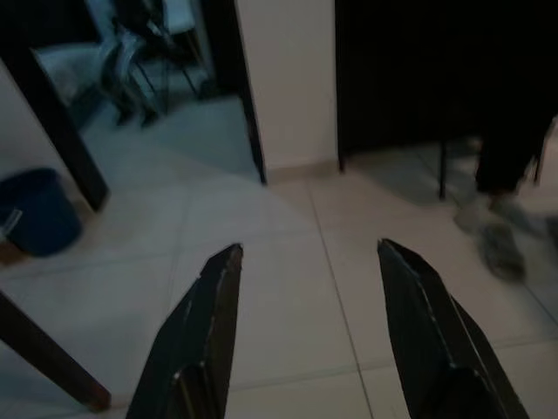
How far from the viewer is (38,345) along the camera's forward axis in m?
0.70

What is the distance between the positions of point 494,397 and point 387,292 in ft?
0.12

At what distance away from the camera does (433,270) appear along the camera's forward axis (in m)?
0.10

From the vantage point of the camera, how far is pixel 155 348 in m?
0.07

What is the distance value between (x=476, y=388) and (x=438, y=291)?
2.1 centimetres

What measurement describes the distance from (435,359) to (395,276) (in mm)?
27

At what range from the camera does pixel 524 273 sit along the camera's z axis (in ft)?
3.21

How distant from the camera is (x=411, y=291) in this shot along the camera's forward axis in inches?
3.25

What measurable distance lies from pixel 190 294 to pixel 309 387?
853 mm

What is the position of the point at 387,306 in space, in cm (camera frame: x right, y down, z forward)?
(2.9, 2.7, 9.9)

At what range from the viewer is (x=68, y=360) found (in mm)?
766

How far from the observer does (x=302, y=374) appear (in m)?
0.85

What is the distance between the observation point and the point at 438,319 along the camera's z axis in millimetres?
73

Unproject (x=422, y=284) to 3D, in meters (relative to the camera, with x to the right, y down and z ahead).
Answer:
(0.032, 0.017, 0.080)

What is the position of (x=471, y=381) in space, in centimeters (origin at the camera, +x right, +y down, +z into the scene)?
(3.5, 3.1, 6.5)

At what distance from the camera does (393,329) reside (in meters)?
0.09

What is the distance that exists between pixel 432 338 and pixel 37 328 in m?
0.83

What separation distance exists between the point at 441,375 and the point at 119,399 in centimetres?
101.1
